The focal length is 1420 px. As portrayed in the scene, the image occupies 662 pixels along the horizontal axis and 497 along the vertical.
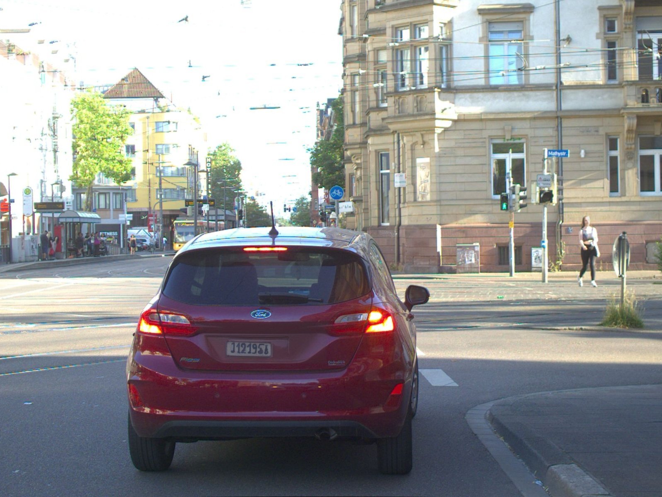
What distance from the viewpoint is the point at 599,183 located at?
48.9m

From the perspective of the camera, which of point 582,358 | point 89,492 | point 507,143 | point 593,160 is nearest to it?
point 89,492

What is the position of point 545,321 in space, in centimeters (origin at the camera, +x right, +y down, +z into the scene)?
(331, 111, 2190)

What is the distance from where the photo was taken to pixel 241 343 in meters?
7.71

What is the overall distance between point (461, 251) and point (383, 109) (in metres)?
9.33

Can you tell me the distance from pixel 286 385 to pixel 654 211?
42.5m

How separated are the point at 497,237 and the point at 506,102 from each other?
467cm

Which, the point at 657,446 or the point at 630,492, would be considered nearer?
the point at 630,492

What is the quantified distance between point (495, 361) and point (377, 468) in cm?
720

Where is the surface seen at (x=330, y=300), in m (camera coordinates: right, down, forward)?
(0.00, 0.29, 7.82)

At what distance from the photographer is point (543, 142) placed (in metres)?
49.2

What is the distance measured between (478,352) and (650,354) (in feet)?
6.71

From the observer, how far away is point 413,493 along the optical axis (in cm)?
802

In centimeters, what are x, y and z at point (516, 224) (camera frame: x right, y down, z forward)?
(644, -84, 4928)

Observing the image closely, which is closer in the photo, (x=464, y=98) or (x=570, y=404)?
(x=570, y=404)

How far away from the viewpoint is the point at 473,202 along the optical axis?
4953 cm

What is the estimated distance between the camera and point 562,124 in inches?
1934

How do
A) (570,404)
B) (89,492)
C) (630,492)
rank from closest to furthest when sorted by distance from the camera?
(630,492), (89,492), (570,404)

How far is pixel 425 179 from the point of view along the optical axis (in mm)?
50342

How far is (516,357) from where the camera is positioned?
54.0ft

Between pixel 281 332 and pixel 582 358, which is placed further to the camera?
pixel 582 358

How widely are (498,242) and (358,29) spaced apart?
67.7 ft

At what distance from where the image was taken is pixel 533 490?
8.15 meters
